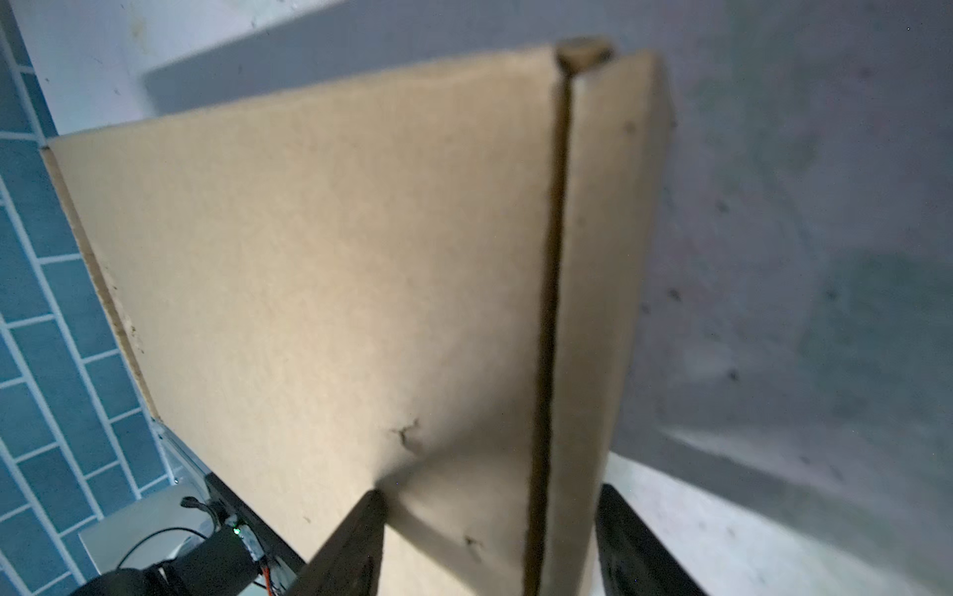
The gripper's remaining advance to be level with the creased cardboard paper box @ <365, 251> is 0.2 in.
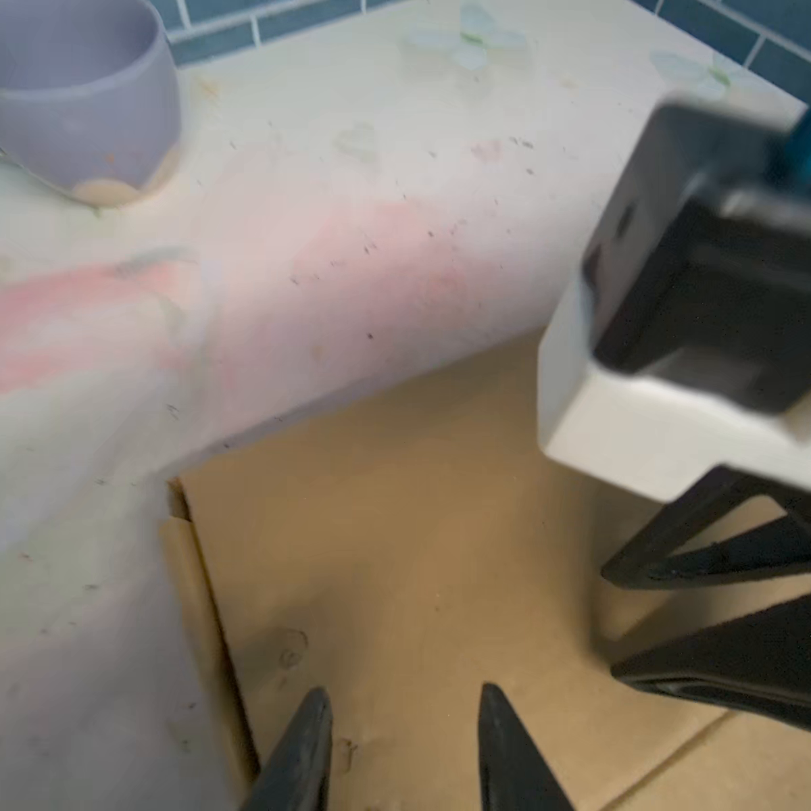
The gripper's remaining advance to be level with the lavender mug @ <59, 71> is 12.4 in.
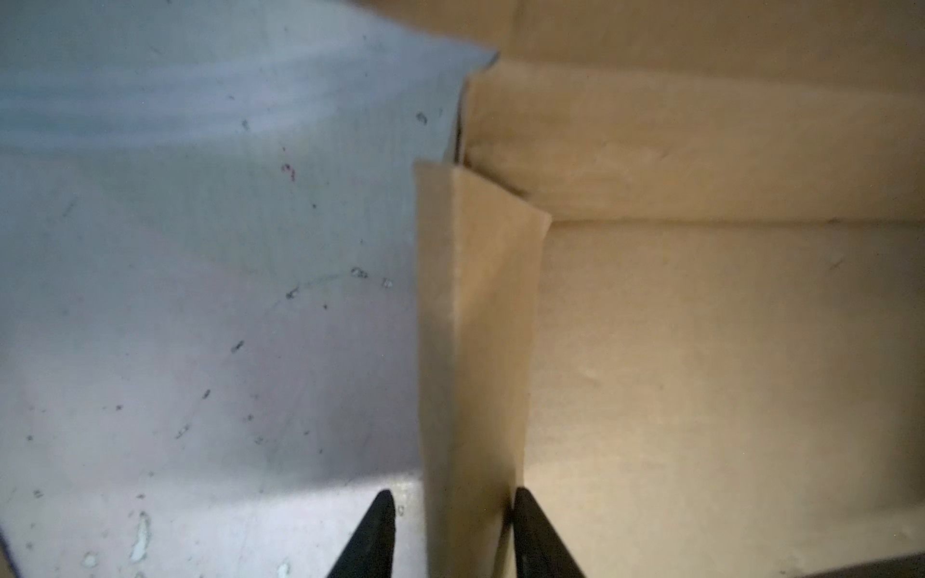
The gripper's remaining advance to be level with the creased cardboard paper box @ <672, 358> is 1.4 in.
